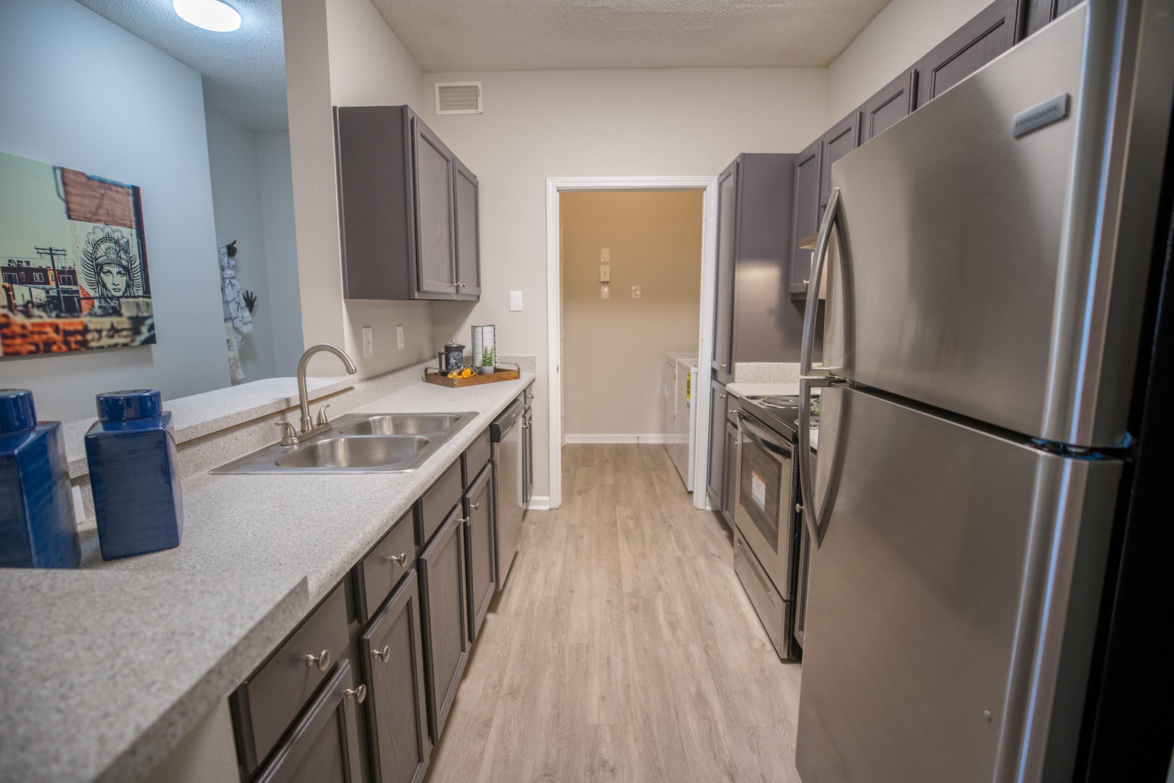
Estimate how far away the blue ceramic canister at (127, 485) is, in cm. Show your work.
Endpoints: (124, 390), (144, 553)
Actual size: about 24.9 cm
Size in pixels = sqrt((144 - 124)^2 + (553 - 390)^2) = 164 px
Focal length: about 510 px
Depth = focal length * actual size / size in pixels = 510 * 24.9 / 164 = 77.4 cm
